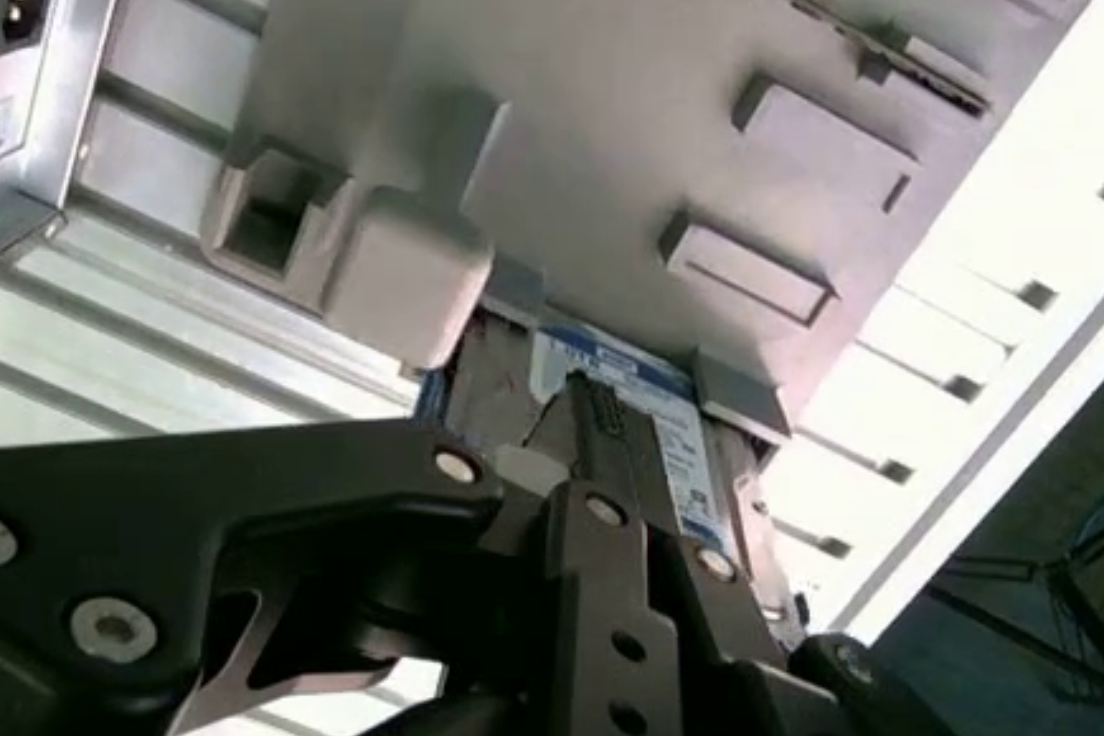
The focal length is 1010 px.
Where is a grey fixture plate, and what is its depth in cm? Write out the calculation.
Pixel: (630, 39)
Edge pixels: (267, 27), (965, 172)
Apparent size = √((965 − 267)² + (172 − 27)²) = 713 px
True size ≈ 22.3 cm
Distance from the camera = focal length × true size / apparent size = 1010 × 22.3 / 713 = 31.6 cm
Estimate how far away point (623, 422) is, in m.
0.16
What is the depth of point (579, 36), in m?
0.30
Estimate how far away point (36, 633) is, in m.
0.07
